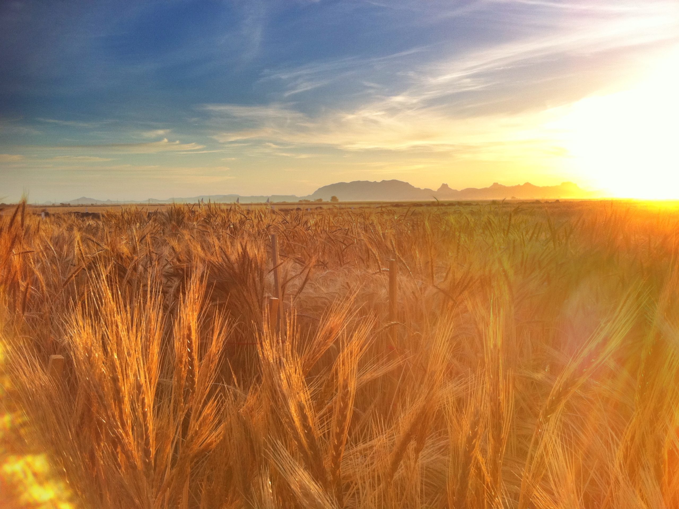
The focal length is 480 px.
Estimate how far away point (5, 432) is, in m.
1.248
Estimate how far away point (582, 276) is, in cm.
276.3
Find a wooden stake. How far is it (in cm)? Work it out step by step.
Position in the image: (277, 275)
Endpoints: (273, 233), (280, 326)
Span in pixels = sqrt((280 - 273)^2 + (326 - 233)^2) = 93 px
True span ≈ 45.0 cm
Distance = focal length * true span / span in pixels = 480 * 45.0 / 93 = 232.3 cm
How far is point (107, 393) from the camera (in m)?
1.103
